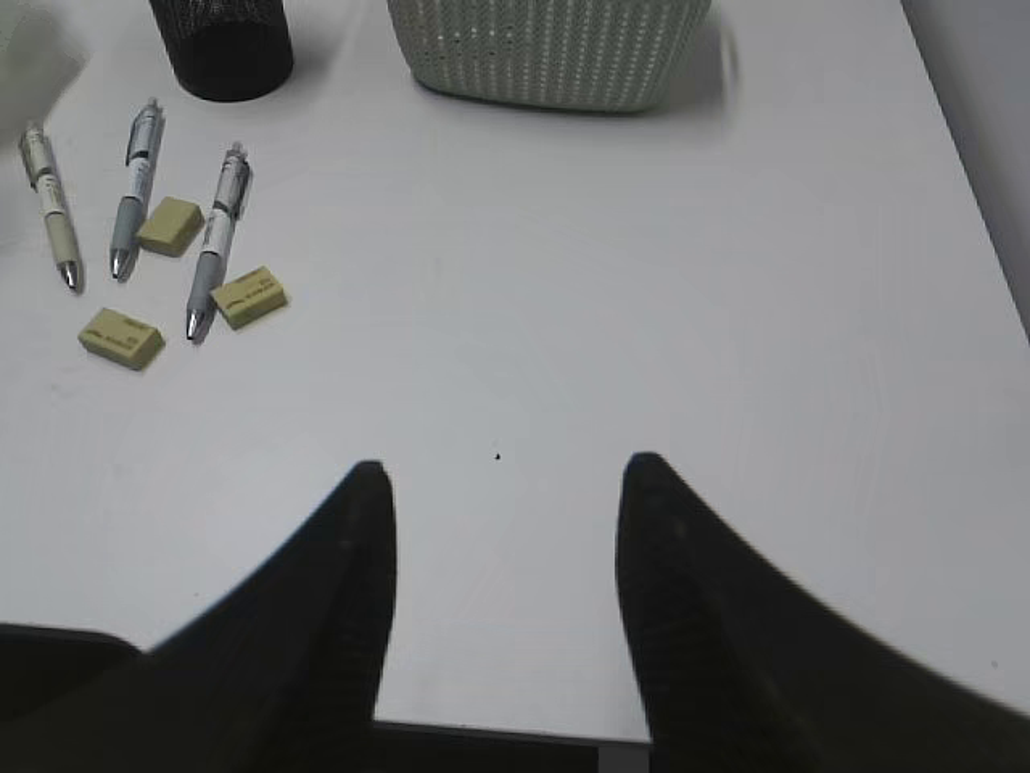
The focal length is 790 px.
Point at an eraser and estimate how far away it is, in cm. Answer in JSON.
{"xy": [113, 337], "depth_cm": 38.5}
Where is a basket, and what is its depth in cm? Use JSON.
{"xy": [570, 55], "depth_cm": 47.1}
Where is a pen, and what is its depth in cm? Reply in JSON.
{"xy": [234, 184], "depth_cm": 45.5}
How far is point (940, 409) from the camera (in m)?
0.394
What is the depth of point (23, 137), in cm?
47.1
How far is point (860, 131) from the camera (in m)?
0.514
